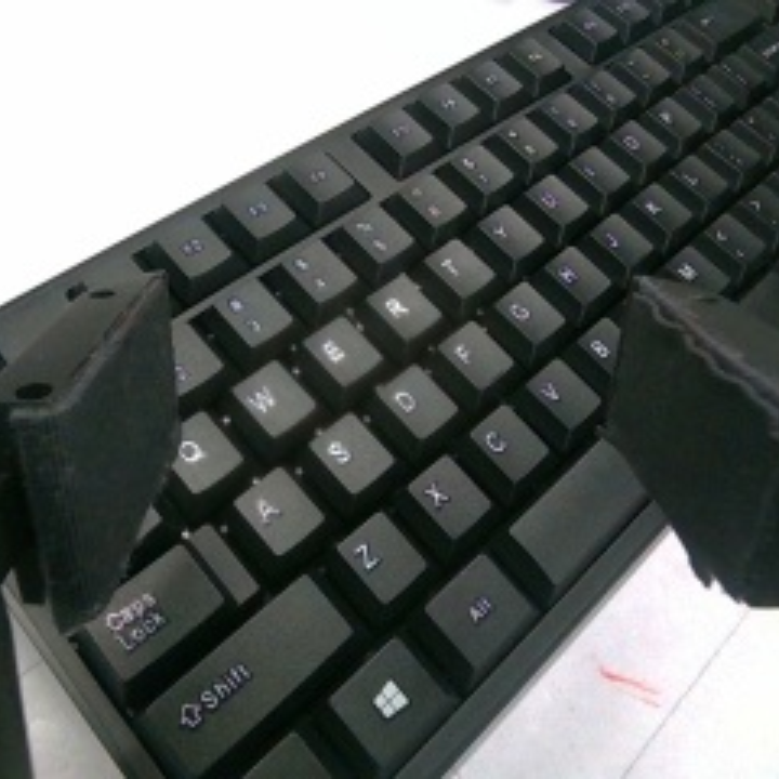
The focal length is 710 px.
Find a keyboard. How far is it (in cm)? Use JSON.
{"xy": [400, 520], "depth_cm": 14.1}
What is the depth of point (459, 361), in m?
0.16
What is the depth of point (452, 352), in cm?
15.7
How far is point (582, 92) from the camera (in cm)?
20.7
